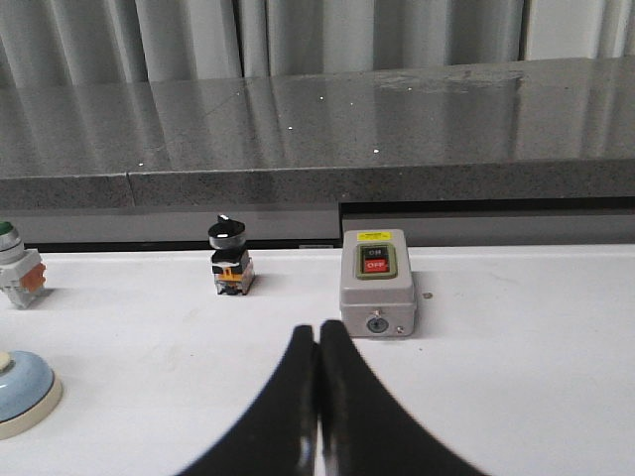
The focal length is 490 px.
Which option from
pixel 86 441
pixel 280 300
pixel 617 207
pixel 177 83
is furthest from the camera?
pixel 177 83

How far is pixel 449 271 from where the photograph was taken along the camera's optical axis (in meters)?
0.478

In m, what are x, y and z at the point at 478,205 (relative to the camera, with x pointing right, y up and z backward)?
(0.169, 0.021, -0.503)

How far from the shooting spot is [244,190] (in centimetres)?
51.1

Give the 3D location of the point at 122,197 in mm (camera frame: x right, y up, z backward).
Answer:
(-206, 31, -529)

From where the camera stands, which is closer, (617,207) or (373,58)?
(617,207)

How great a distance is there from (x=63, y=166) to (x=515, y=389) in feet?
1.664

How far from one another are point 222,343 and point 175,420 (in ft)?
0.263

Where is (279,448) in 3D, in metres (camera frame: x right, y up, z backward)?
(-0.005, -0.030, -0.066)

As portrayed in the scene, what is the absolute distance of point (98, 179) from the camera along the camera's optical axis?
0.522m

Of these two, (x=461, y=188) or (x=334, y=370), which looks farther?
(x=461, y=188)

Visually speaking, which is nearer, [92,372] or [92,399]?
[92,399]

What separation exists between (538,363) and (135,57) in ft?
3.448

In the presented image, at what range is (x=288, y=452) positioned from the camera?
65 millimetres

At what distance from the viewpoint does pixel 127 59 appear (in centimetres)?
109.7

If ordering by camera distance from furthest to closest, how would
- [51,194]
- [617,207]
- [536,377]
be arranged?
[51,194] > [617,207] > [536,377]

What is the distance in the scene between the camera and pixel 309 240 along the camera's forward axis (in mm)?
549

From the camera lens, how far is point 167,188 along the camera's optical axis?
0.519 metres

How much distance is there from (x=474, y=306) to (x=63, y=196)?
17.23 inches

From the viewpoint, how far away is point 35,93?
1.063 metres

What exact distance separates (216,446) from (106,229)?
0.547m

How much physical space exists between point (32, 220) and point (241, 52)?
2.140ft

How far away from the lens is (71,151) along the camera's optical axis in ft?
2.011
